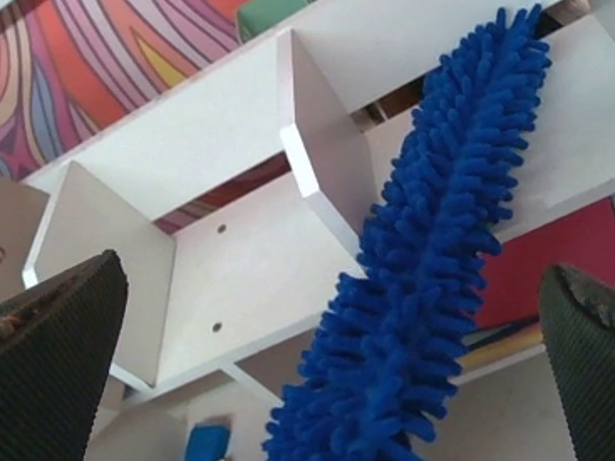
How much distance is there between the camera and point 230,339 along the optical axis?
449 millimetres

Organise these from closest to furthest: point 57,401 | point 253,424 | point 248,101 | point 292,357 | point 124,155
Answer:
point 57,401, point 248,101, point 124,155, point 292,357, point 253,424

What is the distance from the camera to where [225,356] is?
17.54 inches

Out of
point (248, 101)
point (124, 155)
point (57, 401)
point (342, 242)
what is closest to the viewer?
point (57, 401)

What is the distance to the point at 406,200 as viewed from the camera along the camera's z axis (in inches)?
14.42

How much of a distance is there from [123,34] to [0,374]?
71.1 centimetres

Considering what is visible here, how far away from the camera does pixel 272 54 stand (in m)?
0.434

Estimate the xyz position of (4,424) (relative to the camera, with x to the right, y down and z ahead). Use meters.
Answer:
(-0.045, 0.029, 0.101)

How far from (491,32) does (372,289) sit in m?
0.196

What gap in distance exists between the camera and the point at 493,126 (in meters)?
0.376

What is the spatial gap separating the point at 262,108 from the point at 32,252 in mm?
177

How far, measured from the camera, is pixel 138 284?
0.494 m

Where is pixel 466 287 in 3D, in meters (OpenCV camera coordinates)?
(0.082, 0.029, 0.341)

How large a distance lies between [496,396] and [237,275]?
268mm

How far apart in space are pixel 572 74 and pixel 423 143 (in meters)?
0.120

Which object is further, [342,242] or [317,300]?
[317,300]

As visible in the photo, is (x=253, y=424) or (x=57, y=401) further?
(x=253, y=424)

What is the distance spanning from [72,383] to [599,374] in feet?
0.312

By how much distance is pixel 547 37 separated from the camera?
449 mm

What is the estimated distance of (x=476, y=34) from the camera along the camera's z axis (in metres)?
0.426

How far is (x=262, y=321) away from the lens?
442 millimetres

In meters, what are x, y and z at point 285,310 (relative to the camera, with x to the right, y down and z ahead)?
(-0.014, 0.052, 0.436)

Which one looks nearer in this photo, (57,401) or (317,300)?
(57,401)
